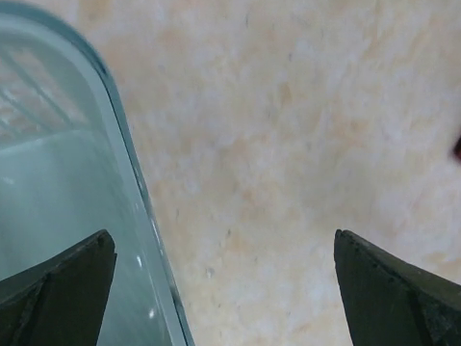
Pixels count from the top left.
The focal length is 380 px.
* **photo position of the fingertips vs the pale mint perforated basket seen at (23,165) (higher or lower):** Lower.
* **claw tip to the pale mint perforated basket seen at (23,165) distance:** 278 millimetres.
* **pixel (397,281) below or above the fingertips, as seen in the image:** Below.
